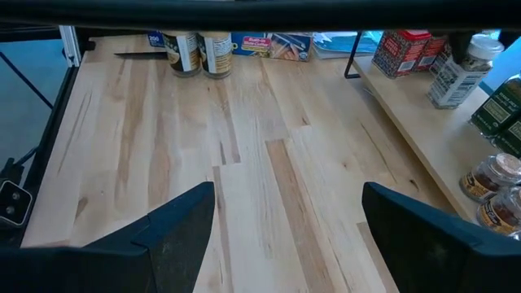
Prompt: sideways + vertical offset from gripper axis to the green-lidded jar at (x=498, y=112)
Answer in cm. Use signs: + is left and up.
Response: (-31.9, -2.7)

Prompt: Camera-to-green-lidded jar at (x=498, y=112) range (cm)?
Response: 37.0

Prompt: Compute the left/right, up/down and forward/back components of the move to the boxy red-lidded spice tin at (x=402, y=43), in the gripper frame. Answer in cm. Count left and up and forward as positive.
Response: (-21.5, 6.6, 37.0)

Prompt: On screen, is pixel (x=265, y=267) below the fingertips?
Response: Yes

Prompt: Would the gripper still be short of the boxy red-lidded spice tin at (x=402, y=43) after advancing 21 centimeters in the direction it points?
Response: Yes

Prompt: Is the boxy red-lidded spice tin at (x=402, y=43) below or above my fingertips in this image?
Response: Above

